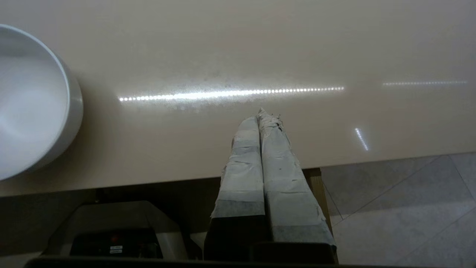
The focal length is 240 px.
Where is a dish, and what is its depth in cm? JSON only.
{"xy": [30, 104], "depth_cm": 21.8}
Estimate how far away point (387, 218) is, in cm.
124.7
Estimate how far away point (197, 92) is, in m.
0.253
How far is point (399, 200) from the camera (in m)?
1.253
